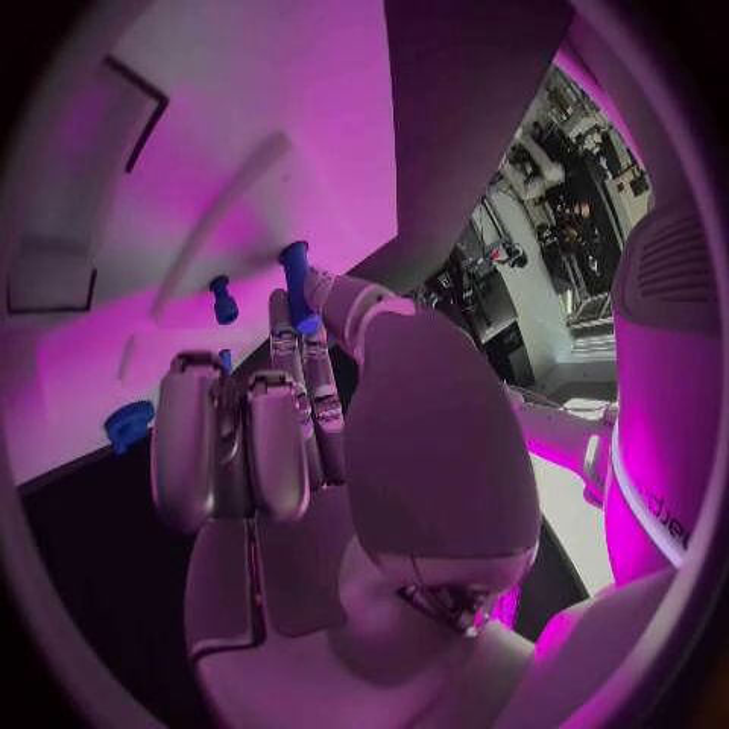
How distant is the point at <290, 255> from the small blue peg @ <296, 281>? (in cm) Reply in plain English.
They're about 1.4 centimetres apart.
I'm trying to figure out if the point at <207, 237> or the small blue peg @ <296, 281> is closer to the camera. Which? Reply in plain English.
The point at <207, 237> is nearer the lens.
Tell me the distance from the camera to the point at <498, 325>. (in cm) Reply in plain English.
About 123.8 centimetres.
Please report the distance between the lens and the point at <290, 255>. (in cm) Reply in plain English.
It's 11.6 centimetres away.
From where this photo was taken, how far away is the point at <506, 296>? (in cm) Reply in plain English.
I'd estimate 118.9 centimetres.
